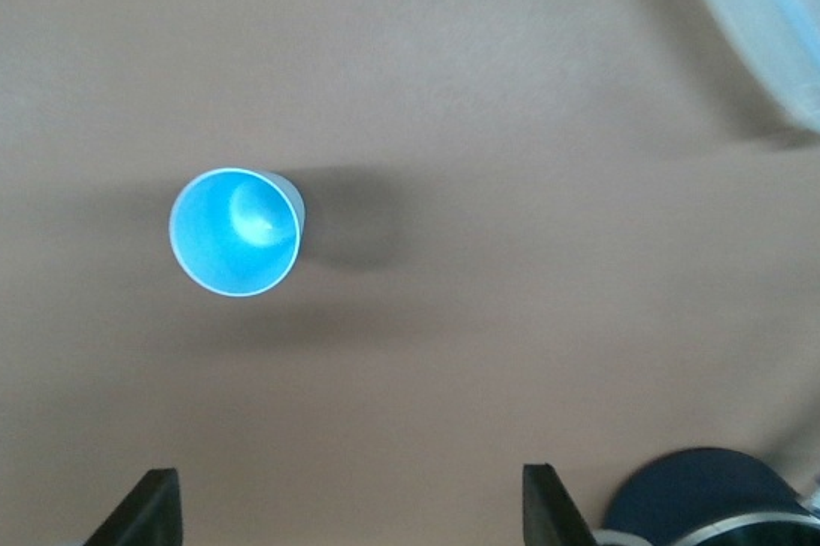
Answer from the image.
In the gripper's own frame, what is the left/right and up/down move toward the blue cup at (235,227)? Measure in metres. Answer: left 0.101, up 0.053
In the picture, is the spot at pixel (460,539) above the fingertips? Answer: no
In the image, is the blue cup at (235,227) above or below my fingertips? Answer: above
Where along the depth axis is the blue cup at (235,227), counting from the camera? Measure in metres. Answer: 0.426
